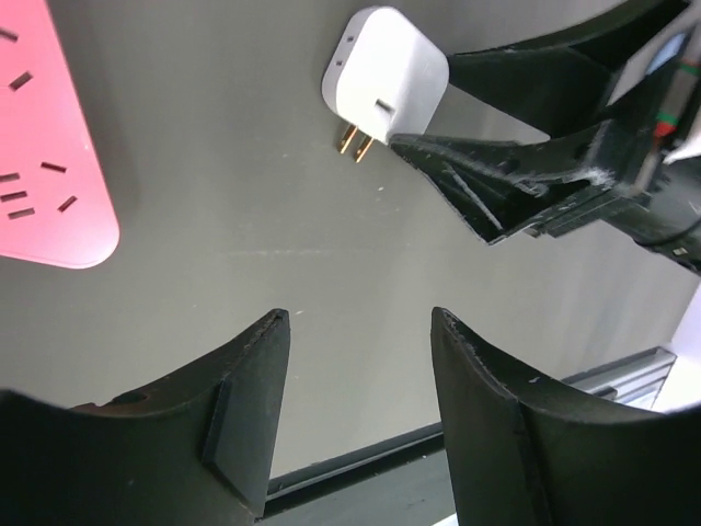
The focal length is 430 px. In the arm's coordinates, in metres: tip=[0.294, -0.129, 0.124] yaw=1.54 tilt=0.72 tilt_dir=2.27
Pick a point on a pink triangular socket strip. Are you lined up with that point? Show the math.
Pink triangular socket strip: pixel (57, 213)
Spot straight below the gripper: (251, 232)
Error right in the picture ≈ -0.081 m
Error up in the picture ≈ 0.035 m
Picture right, in the arm's axes = (cos(yaw), sin(yaw)) = (cos(1.54), sin(1.54)) = (0.031, 1.000)
Picture up, in the arm's axes = (-sin(yaw), cos(yaw)) = (-1.000, 0.031)
Move = error right · picture right + error up · picture up = -0.081 · (0.031, 1.000) + 0.035 · (-1.000, 0.031) = (-0.038, -0.080) m
Goal = tip + move = (0.294, -0.129) + (-0.038, -0.080) = (0.256, -0.209) m
Length of the move = √((-0.038)² + (-0.080)²) = 0.089 m
Lined up (within 0.02 m)? 0.089 ≥ 0.02, so no
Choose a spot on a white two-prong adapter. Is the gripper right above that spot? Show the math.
White two-prong adapter: pixel (386, 79)
Spot straight below the gripper: (251, 232)
Error right in the picture ≈ 0.073 m
Error up in the picture ≈ 0.075 m
Picture right, in the arm's axes = (cos(yaw), sin(yaw)) = (cos(1.54), sin(1.54)) = (0.031, 1.000)
Picture up, in the arm's axes = (-sin(yaw), cos(yaw)) = (-1.000, 0.031)
Move = error right · picture right + error up · picture up = 0.073 · (0.031, 1.000) + 0.075 · (-1.000, 0.031) = (-0.073, 0.075) m
Goal = tip + move = (0.294, -0.129) + (-0.073, 0.075) = (0.221, -0.054) m
Length of the move = √((-0.073)² + 0.075²) = 0.105 m
Lined up (within 0.02 m)? 0.105 ≥ 0.02, so no
